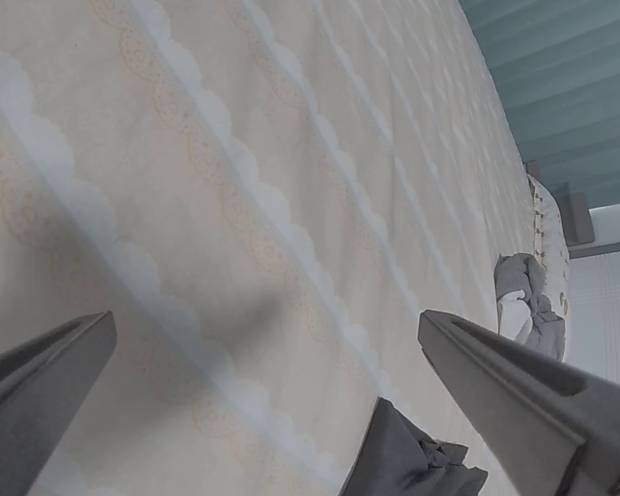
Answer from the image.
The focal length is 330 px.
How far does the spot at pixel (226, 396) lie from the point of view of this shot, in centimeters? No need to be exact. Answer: ~15 cm
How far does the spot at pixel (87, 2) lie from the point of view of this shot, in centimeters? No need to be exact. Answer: ~9 cm
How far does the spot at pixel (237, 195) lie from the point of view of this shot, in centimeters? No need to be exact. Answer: ~16 cm
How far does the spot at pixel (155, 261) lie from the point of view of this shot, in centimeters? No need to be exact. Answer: ~13 cm
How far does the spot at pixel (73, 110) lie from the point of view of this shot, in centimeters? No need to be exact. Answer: ~10 cm
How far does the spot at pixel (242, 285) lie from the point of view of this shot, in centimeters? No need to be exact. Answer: ~16 cm
